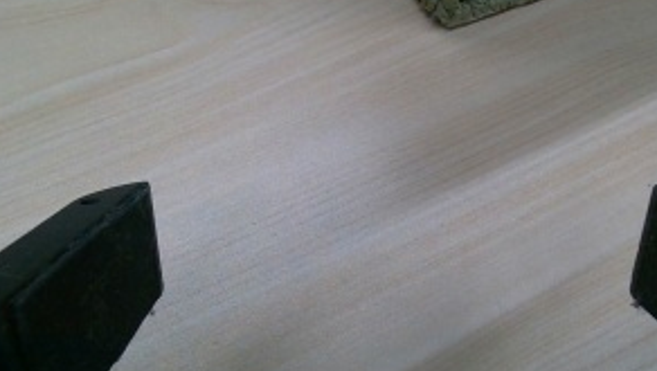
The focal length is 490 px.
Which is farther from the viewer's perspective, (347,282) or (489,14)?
(489,14)

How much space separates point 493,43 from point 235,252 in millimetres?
118

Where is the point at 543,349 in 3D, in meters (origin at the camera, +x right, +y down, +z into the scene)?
(0.057, 0.044, 0.124)

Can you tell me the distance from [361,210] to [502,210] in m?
0.042

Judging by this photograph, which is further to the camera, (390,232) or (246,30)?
(246,30)

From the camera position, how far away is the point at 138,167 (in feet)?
0.494

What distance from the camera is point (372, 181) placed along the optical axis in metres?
0.148

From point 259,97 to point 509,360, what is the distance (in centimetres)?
11.0

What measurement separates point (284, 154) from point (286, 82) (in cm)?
2.8

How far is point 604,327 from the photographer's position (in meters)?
0.127

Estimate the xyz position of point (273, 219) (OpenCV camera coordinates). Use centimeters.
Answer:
(-1.6, 1.0, 14.2)

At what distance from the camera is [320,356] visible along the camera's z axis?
124 millimetres

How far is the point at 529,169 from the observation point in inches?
5.86

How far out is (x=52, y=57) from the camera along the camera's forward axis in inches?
6.70

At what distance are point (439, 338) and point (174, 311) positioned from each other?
7.0cm

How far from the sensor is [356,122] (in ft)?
0.519

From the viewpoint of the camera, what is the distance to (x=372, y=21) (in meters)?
0.180

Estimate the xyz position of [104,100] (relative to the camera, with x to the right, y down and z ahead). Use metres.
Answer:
(-0.072, -0.027, 0.162)

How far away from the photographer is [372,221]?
0.142 meters

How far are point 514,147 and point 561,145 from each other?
15 millimetres
